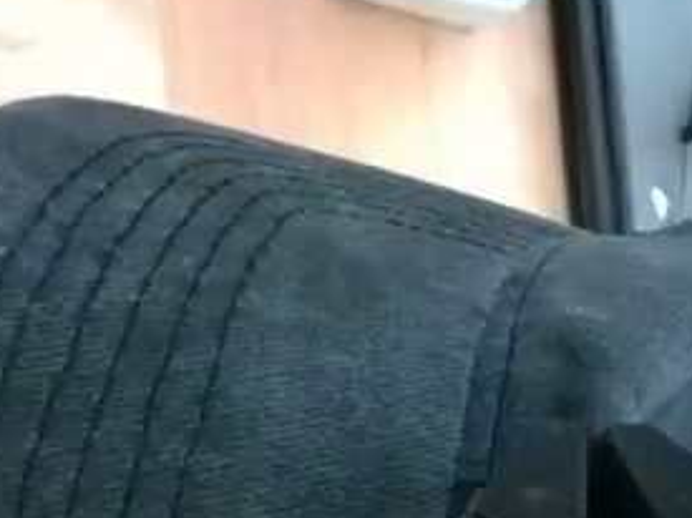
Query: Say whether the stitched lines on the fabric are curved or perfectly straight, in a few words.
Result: Mostly curved
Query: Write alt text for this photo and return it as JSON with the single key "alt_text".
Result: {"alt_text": "Close-up of a dark grey cloth cap with rows of curved stitching, in front of a pale wood-toned surface."}
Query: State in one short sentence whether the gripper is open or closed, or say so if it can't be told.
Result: Too little of the gripper is clearly in view to tell whether it is open or closed.
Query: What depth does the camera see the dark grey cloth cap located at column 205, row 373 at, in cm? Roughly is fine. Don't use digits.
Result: eleven centimetres
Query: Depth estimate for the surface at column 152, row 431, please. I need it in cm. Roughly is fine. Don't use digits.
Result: eleven centimetres
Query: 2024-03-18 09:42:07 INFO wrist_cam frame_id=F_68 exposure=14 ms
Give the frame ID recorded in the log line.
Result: F_68
